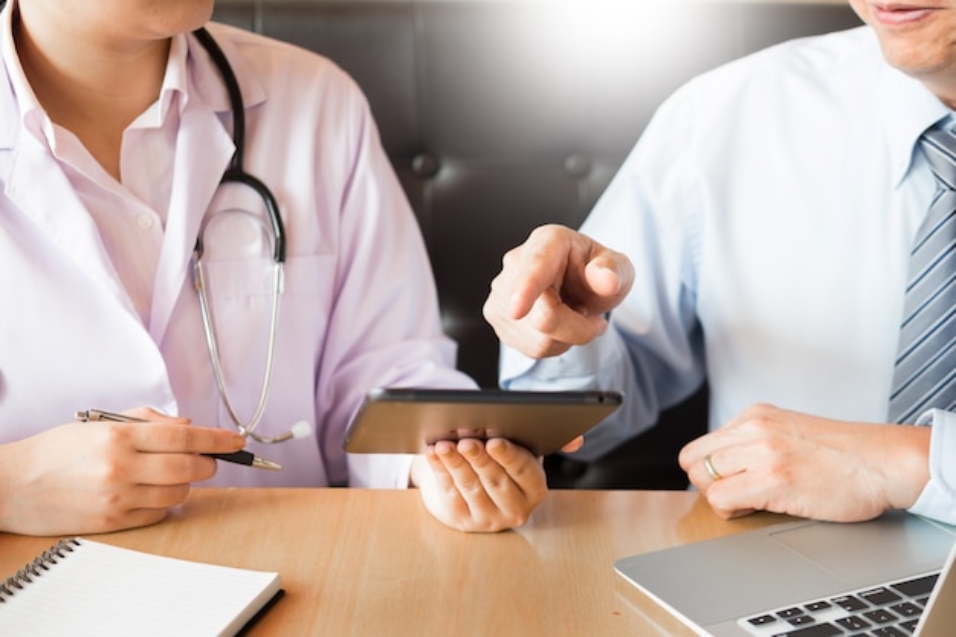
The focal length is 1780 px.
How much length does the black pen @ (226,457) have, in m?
0.14 m

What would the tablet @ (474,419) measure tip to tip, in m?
0.17 m

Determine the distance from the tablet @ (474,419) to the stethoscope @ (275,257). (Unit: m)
0.34 m

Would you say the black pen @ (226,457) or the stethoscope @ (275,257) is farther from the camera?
the stethoscope

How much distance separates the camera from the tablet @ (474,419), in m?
1.14 m

